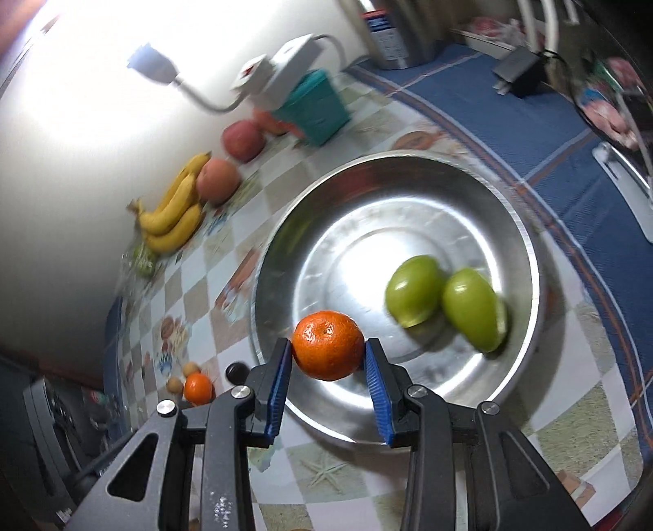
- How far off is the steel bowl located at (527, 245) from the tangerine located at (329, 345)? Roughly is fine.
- ~14 cm
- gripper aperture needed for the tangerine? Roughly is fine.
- ~3 cm
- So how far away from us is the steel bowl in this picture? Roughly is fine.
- ~12 cm
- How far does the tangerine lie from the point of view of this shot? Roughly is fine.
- ~11 cm
